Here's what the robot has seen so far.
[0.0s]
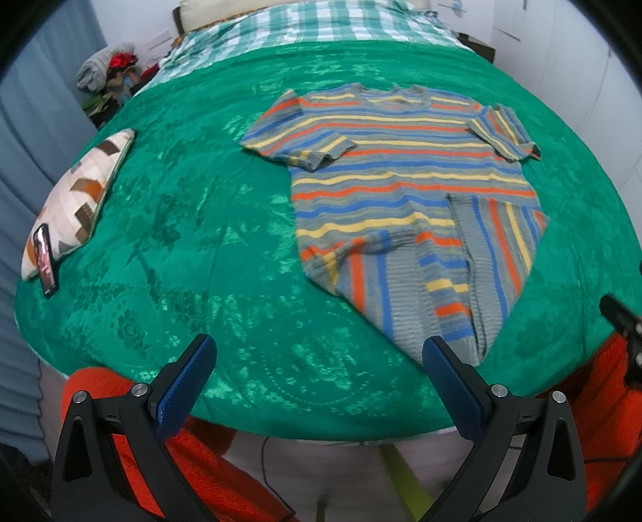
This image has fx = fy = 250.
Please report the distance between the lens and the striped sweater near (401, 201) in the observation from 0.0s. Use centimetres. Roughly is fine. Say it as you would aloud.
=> twenty-seven centimetres
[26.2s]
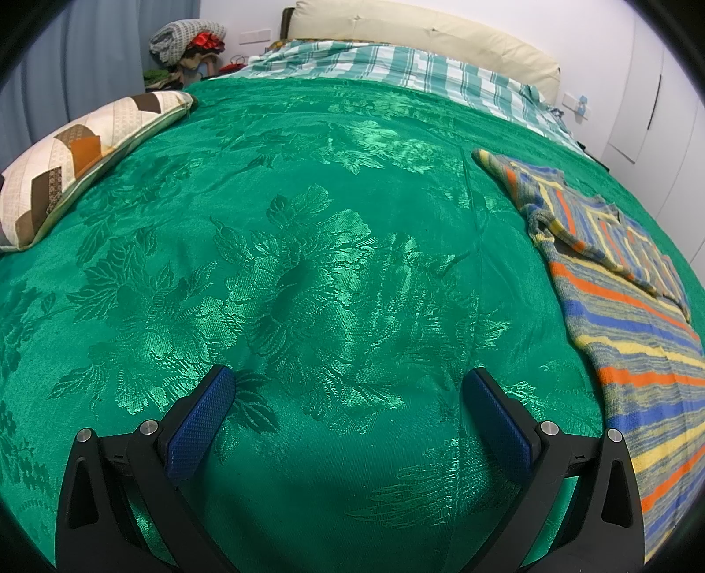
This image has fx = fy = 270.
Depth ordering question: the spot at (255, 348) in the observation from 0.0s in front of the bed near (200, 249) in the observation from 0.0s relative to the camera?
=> yep
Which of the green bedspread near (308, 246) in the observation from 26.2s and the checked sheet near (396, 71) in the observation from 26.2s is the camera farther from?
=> the checked sheet
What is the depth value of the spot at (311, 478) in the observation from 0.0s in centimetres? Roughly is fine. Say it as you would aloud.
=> fifty-six centimetres
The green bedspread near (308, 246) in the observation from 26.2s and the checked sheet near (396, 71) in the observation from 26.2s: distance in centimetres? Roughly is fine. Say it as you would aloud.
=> one hundred thirty centimetres
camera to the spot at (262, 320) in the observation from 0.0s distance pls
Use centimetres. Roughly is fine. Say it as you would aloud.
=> twenty-three centimetres
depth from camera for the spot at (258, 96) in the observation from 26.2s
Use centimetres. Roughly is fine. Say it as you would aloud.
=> forty-one centimetres
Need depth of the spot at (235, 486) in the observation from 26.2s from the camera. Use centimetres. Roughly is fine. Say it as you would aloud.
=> seven centimetres
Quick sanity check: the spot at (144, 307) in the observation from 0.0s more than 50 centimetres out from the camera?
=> nope
